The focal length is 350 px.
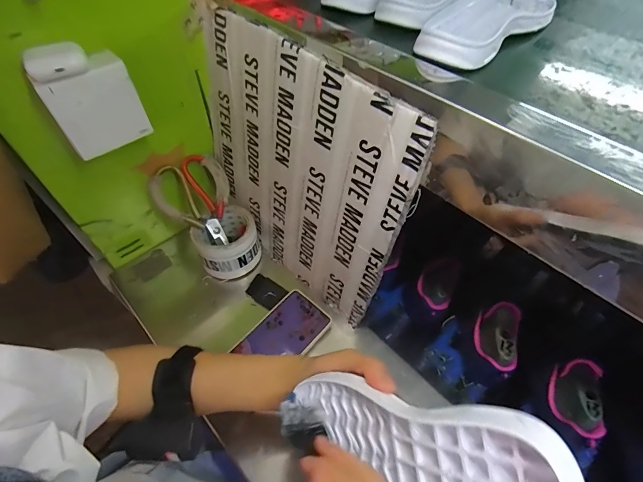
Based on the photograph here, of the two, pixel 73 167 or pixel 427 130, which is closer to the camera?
pixel 427 130

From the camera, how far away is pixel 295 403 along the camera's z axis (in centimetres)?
32.2

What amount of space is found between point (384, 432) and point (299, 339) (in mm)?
230

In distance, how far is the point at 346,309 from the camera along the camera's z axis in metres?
0.505

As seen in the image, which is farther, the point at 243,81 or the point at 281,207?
the point at 281,207

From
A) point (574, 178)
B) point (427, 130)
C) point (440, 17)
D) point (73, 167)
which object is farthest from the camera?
point (574, 178)

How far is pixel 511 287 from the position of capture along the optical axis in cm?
59.4

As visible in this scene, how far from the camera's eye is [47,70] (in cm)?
33.3

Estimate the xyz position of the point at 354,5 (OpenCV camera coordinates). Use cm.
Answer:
(3.6, -26.3, 38.9)

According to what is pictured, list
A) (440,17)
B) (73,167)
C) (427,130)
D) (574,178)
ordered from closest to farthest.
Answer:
(427,130) < (440,17) < (73,167) < (574,178)

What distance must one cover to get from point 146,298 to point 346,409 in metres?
0.494

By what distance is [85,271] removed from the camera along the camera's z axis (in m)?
0.613

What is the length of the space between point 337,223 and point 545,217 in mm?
237

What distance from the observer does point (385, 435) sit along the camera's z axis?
275 mm

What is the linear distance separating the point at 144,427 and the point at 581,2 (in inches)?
26.92

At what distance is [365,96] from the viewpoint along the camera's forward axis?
12.31 inches

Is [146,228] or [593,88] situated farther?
[146,228]

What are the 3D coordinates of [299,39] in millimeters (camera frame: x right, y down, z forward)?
(-22, -203, 349)

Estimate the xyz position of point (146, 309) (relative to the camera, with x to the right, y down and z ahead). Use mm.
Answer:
(-331, 130, 657)

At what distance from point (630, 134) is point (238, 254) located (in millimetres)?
459

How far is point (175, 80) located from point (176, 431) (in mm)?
412

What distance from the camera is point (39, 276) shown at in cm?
59.0

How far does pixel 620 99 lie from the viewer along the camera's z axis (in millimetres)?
290
